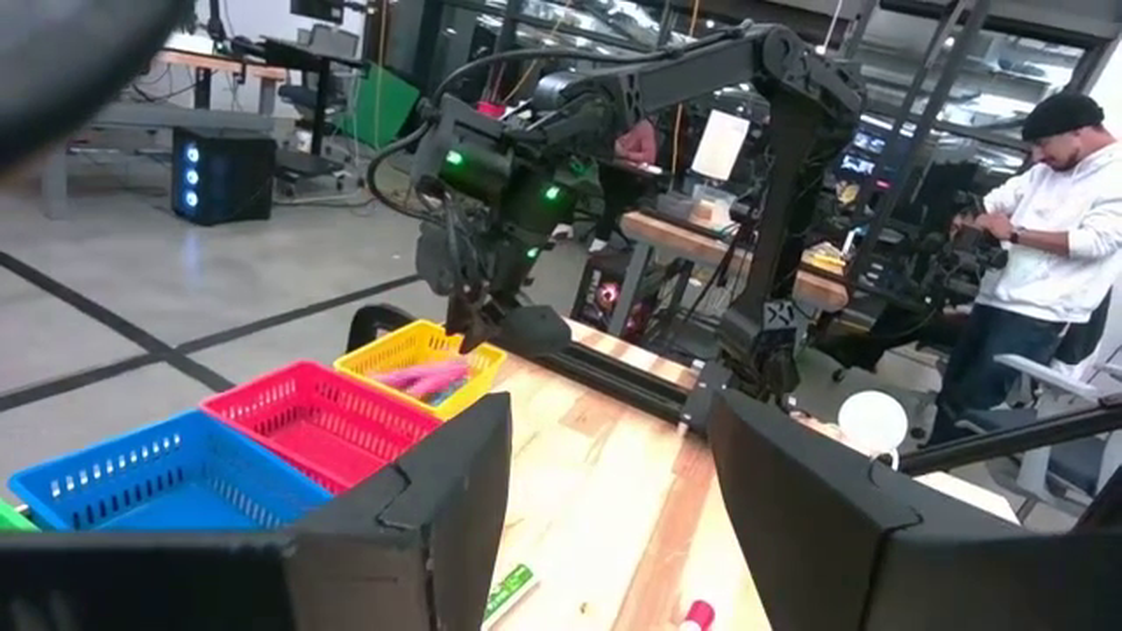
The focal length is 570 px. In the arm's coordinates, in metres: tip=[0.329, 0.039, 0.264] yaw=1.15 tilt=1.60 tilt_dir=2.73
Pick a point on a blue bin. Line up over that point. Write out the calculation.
Blue bin: at (181, 475)
Where the gripper would land: below the image
Gap right in the image ~ -0.237 m
Gap up in the image ~ 0.250 m
Image right, in the arm's axes = (cos(yaw), sin(yaw)) = (cos(1.15), sin(1.15)) = (0.408, 0.913)
Image up, in the arm's axes = (-sin(yaw), cos(yaw)) = (-0.913, 0.408)
Move = gap right * image right + gap up * image up = -0.237 * (0.408, 0.913) + 0.250 * (-0.913, 0.408) = (-0.325, -0.114) m
Goal = tip + move = (0.329, 0.039) + (-0.325, -0.114) = (0.004, -0.075) m
Length of the move = sqrt((-0.325)**2 + (-0.114)**2) = 0.344 m
Lined up before moving (within 0.02 m)? 0.344 >= 0.02, so no
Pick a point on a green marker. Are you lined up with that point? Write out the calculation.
Green marker: at (519, 581)
Where the gripper would land: below the image
Gap right in the image ~ 0.018 m
Gap up in the image ~ 0.235 m
Image right, in the arm's axes = (cos(yaw), sin(yaw)) = (cos(1.15), sin(1.15)) = (0.408, 0.913)
Image up, in the arm's axes = (-sin(yaw), cos(yaw)) = (-0.913, 0.408)
Move = gap right * image right + gap up * image up = 0.018 * (0.408, 0.913) + 0.235 * (-0.913, 0.408) = (-0.207, 0.112) m
Goal = tip + move = (0.329, 0.039) + (-0.207, 0.112) = (0.122, 0.151) m
Length of the move = sqrt((-0.207)**2 + 0.112**2) = 0.235 m
Lined up (within 0.02 m)? 0.235 >= 0.02, so no
